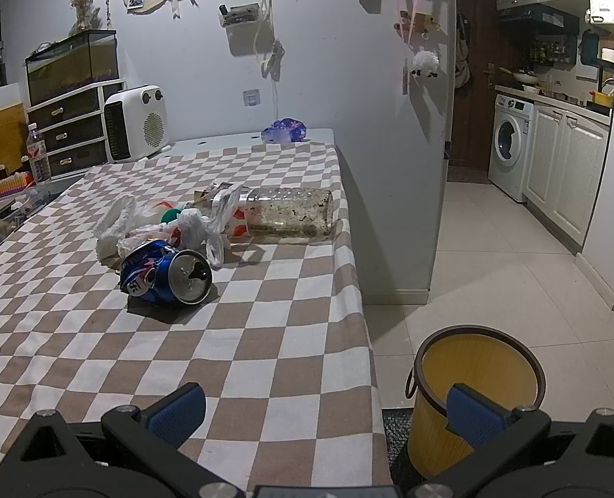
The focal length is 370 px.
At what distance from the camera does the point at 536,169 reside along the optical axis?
2.26 m

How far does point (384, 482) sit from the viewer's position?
193mm

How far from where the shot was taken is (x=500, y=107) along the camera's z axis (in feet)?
8.79

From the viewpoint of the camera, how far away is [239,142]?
43.45 inches

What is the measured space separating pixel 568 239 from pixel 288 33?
2.00m

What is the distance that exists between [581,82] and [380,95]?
2.26 meters

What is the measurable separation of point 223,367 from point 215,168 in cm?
65.1

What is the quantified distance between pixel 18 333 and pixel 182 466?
0.43 m

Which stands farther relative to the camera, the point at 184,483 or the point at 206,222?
the point at 206,222

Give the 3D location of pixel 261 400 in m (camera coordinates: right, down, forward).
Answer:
(-0.035, 0.112, 0.255)

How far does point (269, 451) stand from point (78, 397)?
0.601 ft

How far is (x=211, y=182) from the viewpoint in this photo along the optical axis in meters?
0.75

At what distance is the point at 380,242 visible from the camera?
142.4cm

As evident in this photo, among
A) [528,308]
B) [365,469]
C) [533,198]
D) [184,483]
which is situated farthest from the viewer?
[533,198]

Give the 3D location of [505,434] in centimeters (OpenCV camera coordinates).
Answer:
(4.9, 4.5, 7.2)

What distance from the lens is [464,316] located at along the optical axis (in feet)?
4.75

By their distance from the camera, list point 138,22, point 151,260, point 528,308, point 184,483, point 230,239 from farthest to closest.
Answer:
point 528,308, point 138,22, point 230,239, point 151,260, point 184,483

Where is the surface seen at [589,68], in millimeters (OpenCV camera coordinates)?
(2086, -1502, 1921)

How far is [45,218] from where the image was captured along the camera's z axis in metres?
0.69

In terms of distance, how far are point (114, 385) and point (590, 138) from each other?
92.08 inches

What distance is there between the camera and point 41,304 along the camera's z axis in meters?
0.39

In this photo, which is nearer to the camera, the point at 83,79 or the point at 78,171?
the point at 83,79
